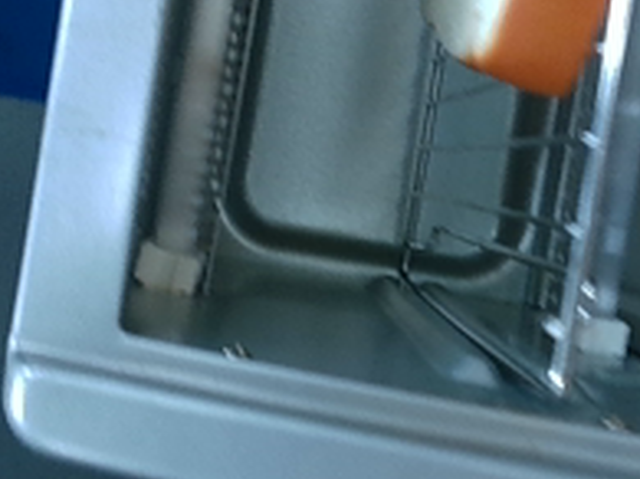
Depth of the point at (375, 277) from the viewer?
41.1 cm
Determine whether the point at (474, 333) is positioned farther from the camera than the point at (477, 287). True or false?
False
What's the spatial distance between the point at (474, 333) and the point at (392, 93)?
17.2 cm
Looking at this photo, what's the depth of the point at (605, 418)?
20.7 cm
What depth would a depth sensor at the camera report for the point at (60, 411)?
20.6 cm
